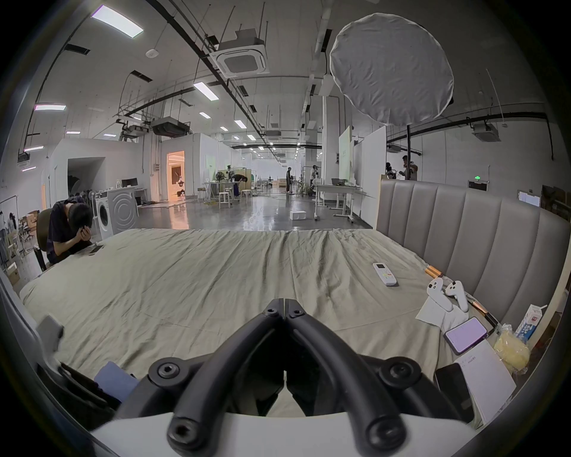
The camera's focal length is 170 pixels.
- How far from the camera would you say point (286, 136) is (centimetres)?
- 709.3cm
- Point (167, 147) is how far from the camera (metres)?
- 5.851m
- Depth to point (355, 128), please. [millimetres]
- 5613mm
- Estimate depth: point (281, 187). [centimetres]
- 698.5cm
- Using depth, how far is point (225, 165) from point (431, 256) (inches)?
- 310.2in
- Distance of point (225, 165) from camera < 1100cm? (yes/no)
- yes
